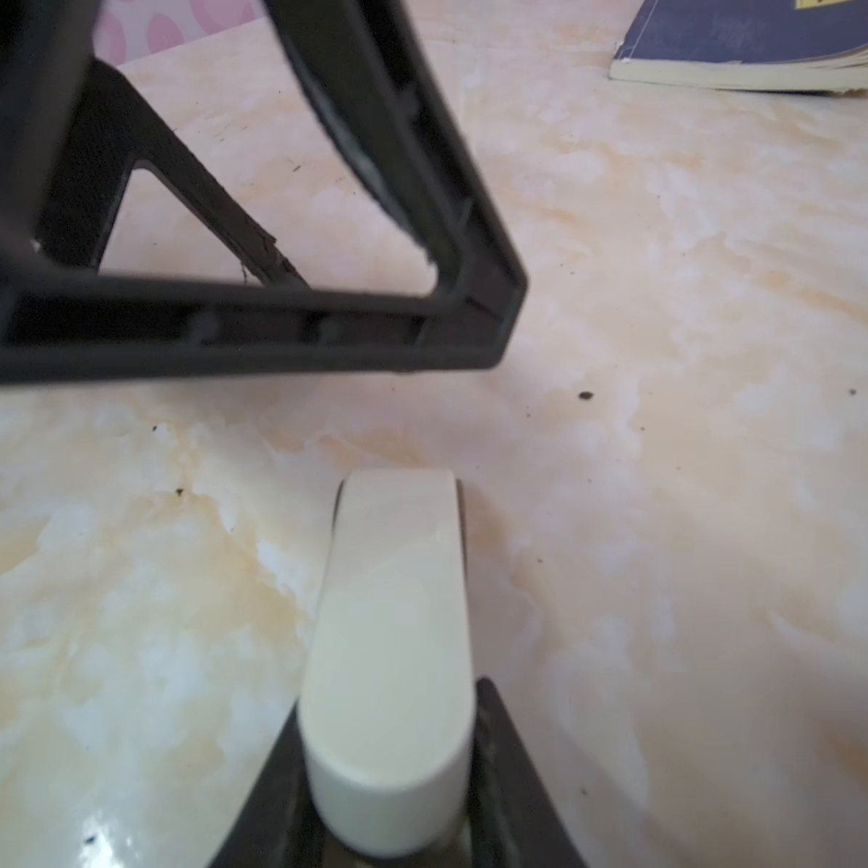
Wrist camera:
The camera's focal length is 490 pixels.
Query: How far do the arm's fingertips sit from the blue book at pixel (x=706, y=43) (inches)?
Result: 14
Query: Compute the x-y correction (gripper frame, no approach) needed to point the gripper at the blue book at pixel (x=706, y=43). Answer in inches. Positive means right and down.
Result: [7, -6]
